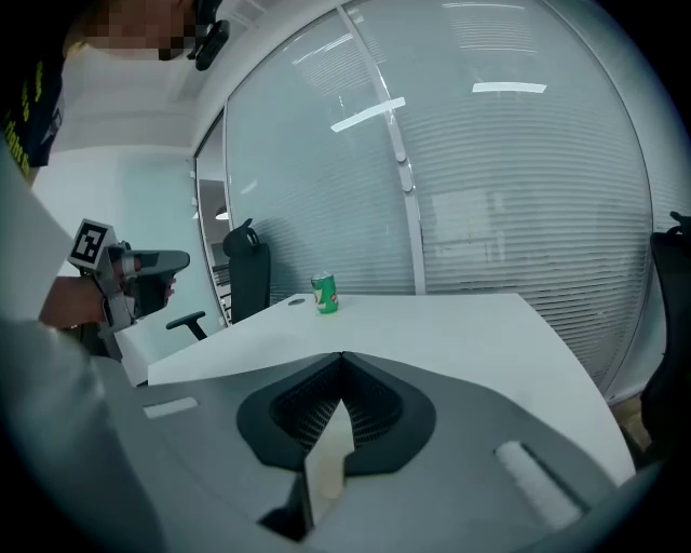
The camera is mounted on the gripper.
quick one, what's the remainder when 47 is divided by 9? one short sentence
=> The remainder is 2.
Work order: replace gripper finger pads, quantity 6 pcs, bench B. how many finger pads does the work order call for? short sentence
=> The work order calls for 6 pcs.
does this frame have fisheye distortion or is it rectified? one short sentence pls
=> It has strong fisheye distortion, with curved lines and dark corners.
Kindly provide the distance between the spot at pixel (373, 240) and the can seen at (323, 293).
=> About 10.5 inches
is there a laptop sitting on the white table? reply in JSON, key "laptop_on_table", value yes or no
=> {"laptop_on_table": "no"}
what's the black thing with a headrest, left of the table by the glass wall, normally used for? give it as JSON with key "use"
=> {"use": "sitting on"}
